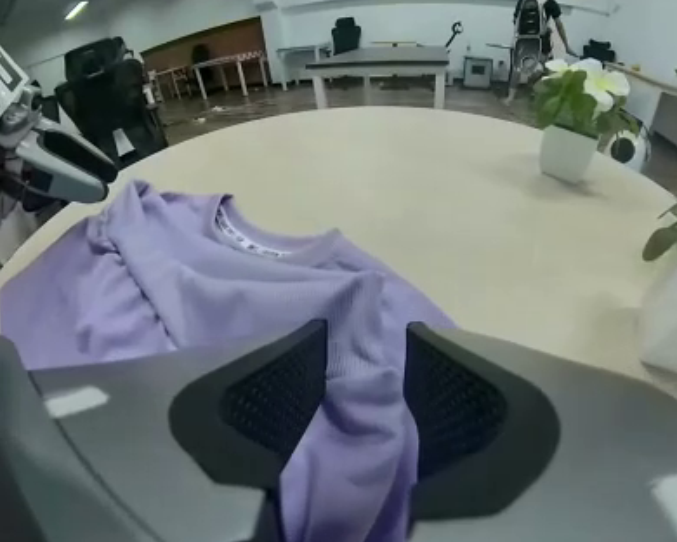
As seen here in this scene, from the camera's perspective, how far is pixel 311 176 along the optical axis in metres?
0.317

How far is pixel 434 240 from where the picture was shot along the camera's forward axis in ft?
0.720

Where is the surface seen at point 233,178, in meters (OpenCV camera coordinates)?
(-0.147, -0.121, 0.337)

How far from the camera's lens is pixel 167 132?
3039 mm

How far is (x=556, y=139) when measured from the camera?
0.697 ft

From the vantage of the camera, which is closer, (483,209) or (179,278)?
(179,278)

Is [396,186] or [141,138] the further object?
[141,138]

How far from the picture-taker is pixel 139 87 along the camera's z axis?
3.686 ft

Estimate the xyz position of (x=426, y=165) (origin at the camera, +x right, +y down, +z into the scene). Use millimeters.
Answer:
(112, -131, 304)

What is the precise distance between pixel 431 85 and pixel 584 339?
4334 mm

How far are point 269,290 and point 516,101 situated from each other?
3.987 meters

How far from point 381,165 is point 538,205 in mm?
196

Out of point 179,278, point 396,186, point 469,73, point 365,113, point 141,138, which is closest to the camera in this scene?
point 179,278

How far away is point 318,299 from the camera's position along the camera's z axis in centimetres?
14.3

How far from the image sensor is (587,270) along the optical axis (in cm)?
16.8

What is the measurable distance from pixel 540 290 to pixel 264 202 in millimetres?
281

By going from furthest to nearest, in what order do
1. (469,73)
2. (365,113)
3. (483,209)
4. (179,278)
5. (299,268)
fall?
1. (469,73)
2. (365,113)
3. (483,209)
4. (299,268)
5. (179,278)

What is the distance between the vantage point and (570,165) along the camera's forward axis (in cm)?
22.2

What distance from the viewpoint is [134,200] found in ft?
0.863

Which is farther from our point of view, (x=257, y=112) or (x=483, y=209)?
(x=257, y=112)

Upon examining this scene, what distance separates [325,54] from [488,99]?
9.344 feet

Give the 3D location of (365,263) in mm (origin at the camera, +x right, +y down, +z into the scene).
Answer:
(20, -5, 198)

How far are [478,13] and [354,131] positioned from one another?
172.17 inches
